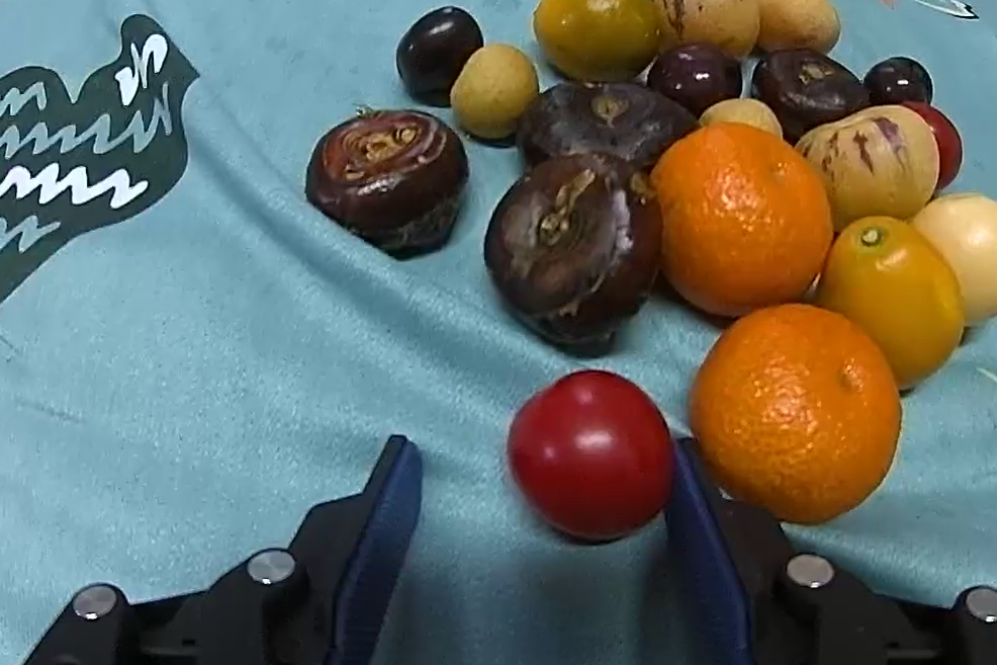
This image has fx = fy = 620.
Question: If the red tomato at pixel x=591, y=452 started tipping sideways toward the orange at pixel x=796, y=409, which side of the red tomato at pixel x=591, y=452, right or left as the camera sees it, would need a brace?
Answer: right

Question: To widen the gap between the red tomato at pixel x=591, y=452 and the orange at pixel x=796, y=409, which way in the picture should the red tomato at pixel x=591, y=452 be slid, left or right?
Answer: left

